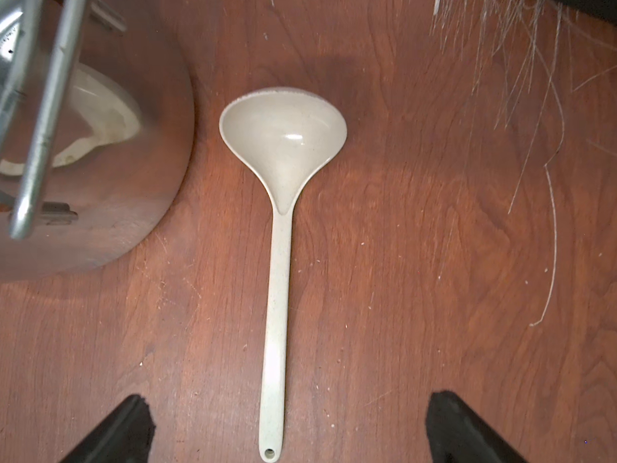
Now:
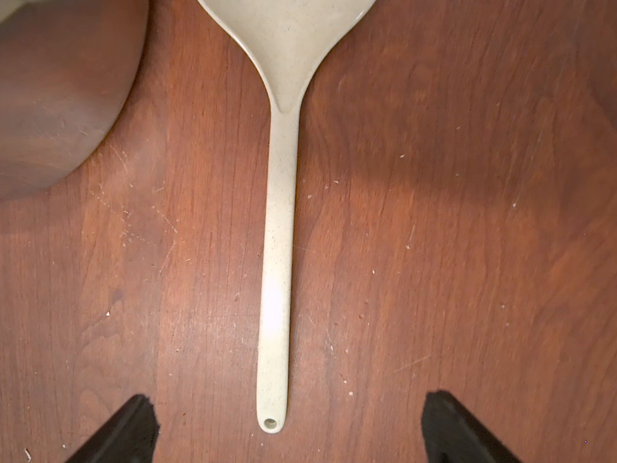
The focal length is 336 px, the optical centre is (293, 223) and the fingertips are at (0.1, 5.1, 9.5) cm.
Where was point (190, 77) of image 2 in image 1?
[217, 188]
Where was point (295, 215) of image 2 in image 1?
[289, 284]
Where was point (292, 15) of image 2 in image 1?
[287, 153]
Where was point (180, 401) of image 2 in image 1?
[195, 439]
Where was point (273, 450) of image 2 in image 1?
out of view
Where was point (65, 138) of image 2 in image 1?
[123, 229]
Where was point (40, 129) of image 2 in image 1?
[104, 224]
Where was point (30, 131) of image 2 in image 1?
[96, 225]
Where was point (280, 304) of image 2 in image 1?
[278, 351]
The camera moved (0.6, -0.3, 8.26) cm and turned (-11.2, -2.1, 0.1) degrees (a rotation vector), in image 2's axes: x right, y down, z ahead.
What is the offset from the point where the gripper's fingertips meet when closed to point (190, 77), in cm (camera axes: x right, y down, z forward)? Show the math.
Match in image 1: (217, 188)
Lens distortion: small, but non-square pixels can throw off triangulation
Estimated depth ≈ 20.0 cm
Right of the camera ≈ -6.1 cm
Down from the camera ≈ -8.1 cm
From the fingertips = (right, down, depth) − fingertips = (-6.1, -8.1, 20.0) − (0.1, 5.1, 9.5) = (-6.2, -13.2, 10.5) cm
Between the fingers? no
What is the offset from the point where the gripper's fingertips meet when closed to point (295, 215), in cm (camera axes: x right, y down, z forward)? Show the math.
Match in image 1: (289, 284)
Lens distortion: small
With the camera's turn undone = (289, 284) rotated by (11.2, 2.1, -0.1) degrees = (301, 218)
Shift in x = 301 − 295 = 6 px, too small to triangulate
Estimated depth ≈ 20.1 cm
Right of the camera = (x − centre x) × depth ÷ focal length = (295 − 293) × 20.1 ÷ 336 = 0.1 cm
Down from the camera = (y − centre y) × depth ÷ focal length = (215 − 223) × 20.1 ÷ 336 = -0.5 cm
From the fingertips = (right, down, depth) − fingertips = (0.1, -0.5, 20.1) − (0.1, 5.1, 9.5) = (0.0, -5.6, 10.6) cm
Between the fingers? no
